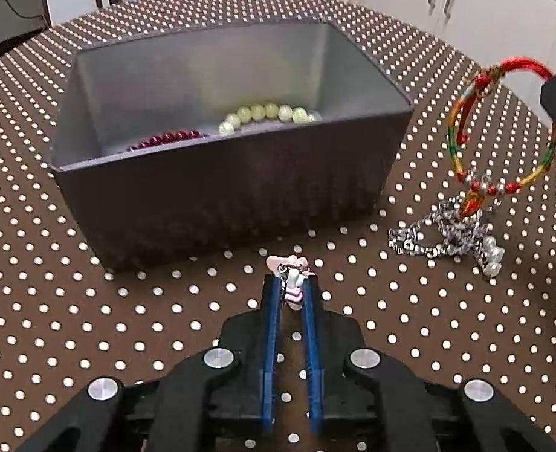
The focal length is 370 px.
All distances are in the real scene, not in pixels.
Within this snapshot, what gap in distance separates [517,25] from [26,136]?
100.1cm

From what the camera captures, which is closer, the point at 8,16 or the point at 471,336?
the point at 471,336

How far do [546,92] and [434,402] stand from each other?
0.123 meters

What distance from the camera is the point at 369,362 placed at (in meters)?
0.079

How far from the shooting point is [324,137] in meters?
0.134

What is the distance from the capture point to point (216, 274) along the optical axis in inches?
6.50

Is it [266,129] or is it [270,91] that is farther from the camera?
[270,91]

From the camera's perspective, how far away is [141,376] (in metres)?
0.134

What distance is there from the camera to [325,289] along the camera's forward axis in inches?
6.47

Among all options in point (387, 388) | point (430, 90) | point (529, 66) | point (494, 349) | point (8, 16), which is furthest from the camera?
point (8, 16)

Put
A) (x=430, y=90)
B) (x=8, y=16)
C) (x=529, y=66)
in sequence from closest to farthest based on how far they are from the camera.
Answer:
(x=529, y=66) < (x=430, y=90) < (x=8, y=16)

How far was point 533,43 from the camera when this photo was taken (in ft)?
2.169

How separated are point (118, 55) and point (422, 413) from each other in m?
0.196

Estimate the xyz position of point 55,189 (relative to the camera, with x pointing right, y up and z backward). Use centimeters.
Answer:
(-12.9, 1.8, -18.6)

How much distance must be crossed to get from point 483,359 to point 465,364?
1.0 cm

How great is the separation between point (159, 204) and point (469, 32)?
1.043 metres

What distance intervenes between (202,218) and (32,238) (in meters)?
0.101

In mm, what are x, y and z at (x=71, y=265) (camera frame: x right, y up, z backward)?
(-100, -21, -160)

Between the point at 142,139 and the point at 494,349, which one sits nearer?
the point at 494,349

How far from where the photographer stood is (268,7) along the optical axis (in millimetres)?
355

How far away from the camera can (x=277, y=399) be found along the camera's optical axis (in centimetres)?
13.4

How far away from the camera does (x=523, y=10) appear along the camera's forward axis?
2.108 feet

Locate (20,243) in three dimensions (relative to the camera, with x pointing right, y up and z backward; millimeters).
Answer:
(-136, -12, -162)
